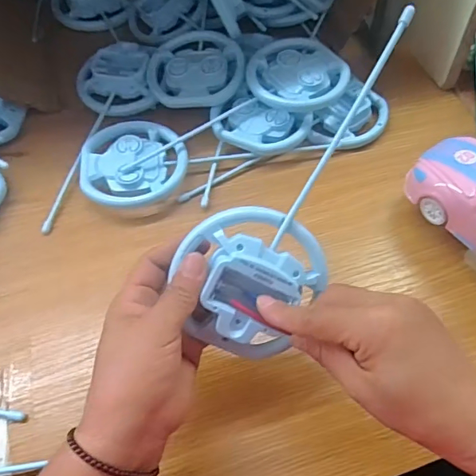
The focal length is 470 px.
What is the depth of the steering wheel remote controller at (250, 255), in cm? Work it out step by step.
Edges: (409, 5), (208, 344)
Actual size: about 24.8 cm
Apparent size = sqrt((409 - 208)^2 + (344 - 5)^2) = 394 px
Distance from the camera = focal length * actual size / apparent size = 470 * 24.8 / 394 = 29.6 cm
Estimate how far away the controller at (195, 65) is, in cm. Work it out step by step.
Edges: (147, 70), (244, 70)
Actual size: about 10.8 cm
Apparent size = 244 - 147 = 97 px
Distance from the camera = focal length * actual size / apparent size = 470 * 10.8 / 97 = 52.3 cm
